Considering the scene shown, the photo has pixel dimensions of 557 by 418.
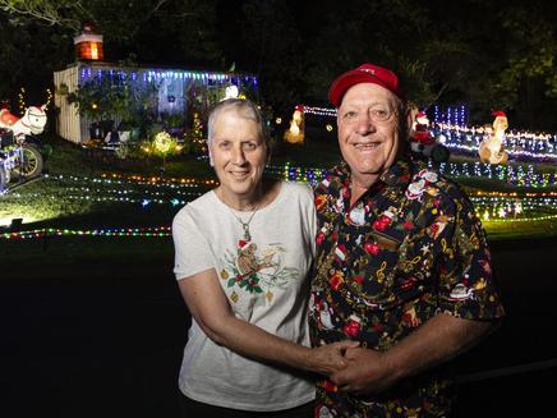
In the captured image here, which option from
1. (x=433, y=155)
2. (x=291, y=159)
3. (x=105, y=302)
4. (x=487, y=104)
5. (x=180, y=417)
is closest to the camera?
(x=180, y=417)

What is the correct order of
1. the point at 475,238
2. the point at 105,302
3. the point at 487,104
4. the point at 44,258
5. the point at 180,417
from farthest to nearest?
the point at 487,104 > the point at 44,258 > the point at 105,302 > the point at 180,417 > the point at 475,238

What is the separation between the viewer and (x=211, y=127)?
8.53 feet

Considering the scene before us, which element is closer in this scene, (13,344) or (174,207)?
(13,344)

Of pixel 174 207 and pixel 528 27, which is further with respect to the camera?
pixel 528 27

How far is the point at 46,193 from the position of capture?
15.5 meters

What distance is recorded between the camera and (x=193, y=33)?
25.9m

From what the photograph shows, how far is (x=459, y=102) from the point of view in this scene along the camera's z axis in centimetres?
4147

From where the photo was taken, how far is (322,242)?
99.5 inches

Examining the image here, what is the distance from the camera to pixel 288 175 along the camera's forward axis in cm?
1926

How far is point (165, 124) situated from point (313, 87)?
12.5 m

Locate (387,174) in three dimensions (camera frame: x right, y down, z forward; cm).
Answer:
(38, -12, 239)

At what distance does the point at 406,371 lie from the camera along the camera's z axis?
89.5 inches

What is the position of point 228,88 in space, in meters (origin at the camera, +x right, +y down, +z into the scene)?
(-1.65, -3.92, 22.63)

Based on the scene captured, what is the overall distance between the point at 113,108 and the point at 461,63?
19.7 metres

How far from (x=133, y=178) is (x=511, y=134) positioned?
21.2 metres

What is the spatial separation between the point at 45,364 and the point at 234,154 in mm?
4068

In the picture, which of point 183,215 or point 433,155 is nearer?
point 183,215

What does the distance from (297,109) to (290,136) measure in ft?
3.84

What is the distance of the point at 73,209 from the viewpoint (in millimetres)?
14617

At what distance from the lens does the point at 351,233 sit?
2385 mm

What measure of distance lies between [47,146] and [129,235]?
15.7ft

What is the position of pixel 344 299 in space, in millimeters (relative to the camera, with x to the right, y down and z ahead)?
(225, 311, 2374)
